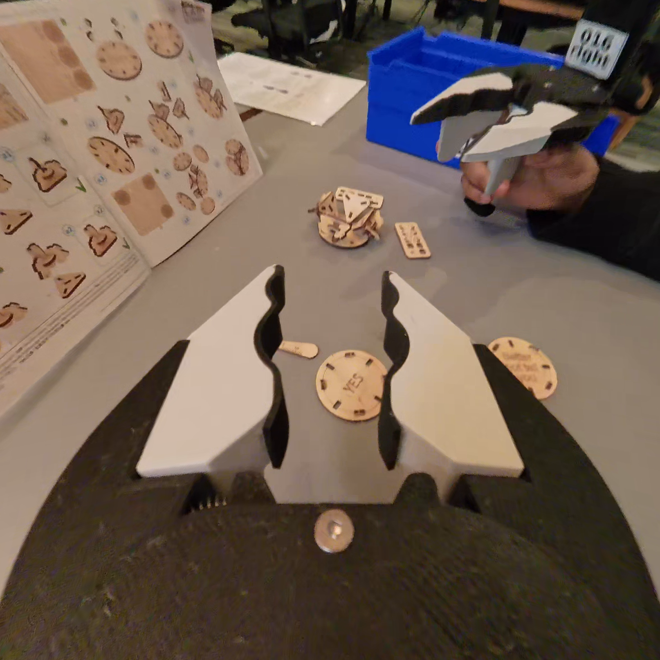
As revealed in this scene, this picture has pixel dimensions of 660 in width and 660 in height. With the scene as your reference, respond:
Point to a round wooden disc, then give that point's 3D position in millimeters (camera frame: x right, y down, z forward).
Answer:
[350,385], at (15, 37, 231)

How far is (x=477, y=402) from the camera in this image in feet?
0.251

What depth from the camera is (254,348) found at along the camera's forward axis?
0.093 metres

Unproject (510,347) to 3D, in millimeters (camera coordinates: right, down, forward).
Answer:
(145, 13, 260)

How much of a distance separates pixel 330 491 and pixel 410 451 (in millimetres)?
141

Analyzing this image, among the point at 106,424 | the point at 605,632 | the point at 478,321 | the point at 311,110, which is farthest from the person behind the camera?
the point at 311,110

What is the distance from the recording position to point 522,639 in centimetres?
4.3

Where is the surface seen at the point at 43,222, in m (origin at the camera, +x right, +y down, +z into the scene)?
(-0.177, -0.068, 0.206)

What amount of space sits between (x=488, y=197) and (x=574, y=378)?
17.5 centimetres

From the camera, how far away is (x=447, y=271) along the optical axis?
1.009 ft

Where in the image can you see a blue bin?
[448,83]

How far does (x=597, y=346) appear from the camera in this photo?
26.8 cm

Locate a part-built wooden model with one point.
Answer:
[349, 221]

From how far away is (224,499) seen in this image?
0.070 metres

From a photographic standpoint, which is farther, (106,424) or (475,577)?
(106,424)

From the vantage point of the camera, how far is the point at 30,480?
0.189 m

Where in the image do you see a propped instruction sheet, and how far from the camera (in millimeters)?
[87,151], 223 millimeters

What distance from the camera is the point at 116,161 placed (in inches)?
9.48

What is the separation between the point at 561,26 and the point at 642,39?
1.486m

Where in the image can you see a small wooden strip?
[299, 349]

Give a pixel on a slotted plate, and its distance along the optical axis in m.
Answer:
(412, 240), 0.326 m

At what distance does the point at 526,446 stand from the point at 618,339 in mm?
291

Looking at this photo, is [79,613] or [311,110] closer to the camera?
[79,613]
